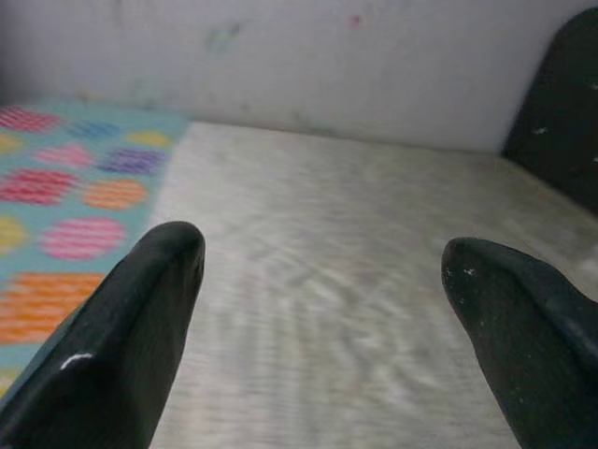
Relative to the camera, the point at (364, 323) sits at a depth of 58.2cm.
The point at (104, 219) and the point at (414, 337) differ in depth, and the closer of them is the point at (414, 337).
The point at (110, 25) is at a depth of 109.7cm.
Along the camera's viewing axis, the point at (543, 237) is 95.1cm out.
